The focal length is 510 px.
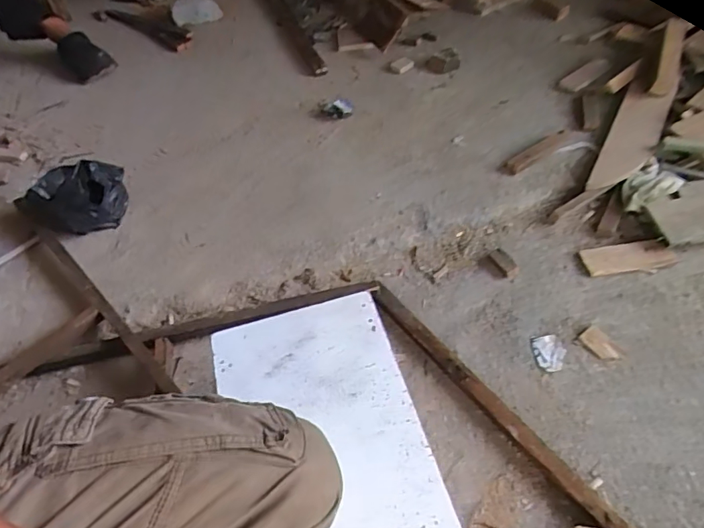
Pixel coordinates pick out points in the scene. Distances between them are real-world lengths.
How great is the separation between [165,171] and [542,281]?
91.1 centimetres

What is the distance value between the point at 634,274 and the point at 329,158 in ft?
2.373

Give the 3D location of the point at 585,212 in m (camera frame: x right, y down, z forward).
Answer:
(0.497, -0.109, 1.085)

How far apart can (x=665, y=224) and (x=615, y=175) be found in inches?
5.82

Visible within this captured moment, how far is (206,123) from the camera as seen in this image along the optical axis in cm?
137.0

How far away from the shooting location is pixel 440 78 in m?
1.423

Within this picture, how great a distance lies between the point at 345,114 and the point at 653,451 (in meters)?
0.996

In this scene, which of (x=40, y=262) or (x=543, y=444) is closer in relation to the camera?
(x=543, y=444)

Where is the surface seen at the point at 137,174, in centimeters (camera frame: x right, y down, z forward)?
(-52.4, -21.9, 124.7)

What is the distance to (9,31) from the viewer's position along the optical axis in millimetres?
1668

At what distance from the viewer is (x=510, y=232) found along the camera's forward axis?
42.47 inches

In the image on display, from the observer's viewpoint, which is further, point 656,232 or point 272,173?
point 272,173

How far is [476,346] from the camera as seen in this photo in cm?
92.5

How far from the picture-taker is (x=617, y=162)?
1105mm

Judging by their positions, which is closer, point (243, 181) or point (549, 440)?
point (549, 440)

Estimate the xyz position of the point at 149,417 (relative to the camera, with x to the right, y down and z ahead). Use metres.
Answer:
(-0.165, 0.126, 0.417)

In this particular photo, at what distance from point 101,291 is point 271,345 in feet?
1.736

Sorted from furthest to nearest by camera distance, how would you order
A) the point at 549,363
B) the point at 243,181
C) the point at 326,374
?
1. the point at 243,181
2. the point at 549,363
3. the point at 326,374

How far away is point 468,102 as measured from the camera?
1312mm

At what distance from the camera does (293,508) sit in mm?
409

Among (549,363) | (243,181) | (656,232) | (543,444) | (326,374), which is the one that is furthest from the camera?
(243,181)

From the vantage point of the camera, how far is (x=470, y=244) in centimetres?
107.5

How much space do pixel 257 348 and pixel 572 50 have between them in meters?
1.316
